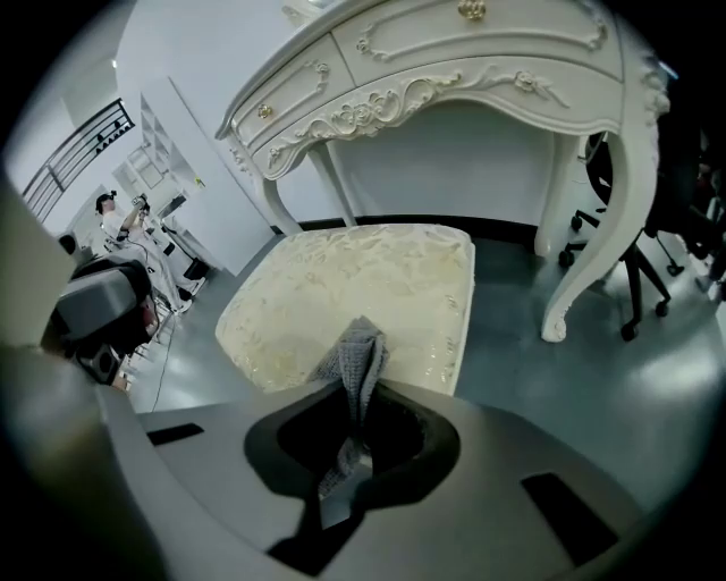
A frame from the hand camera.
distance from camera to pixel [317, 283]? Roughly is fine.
0.19 meters
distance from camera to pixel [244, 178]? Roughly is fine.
1.09 meters
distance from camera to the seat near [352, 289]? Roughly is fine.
0.16 meters
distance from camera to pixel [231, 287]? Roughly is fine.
1.30 meters
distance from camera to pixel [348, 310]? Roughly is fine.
0.15 meters
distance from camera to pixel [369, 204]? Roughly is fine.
0.85 meters
